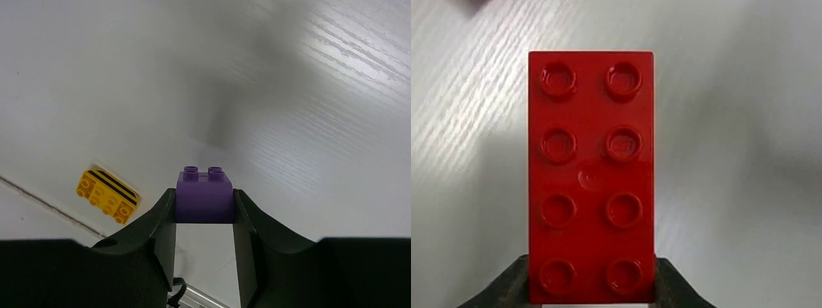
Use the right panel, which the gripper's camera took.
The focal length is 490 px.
(1) the red two-by-four brick at pixel (590,173) broader than 1.7 centimeters
Solution: yep
(2) What does the red two-by-four brick at pixel (590,173) measure lengthwise? Round it.
Solution: around 7 centimeters
(3) Let me know the depth of the red two-by-four brick at pixel (590,173). Round it.
Solution: around 13 centimeters
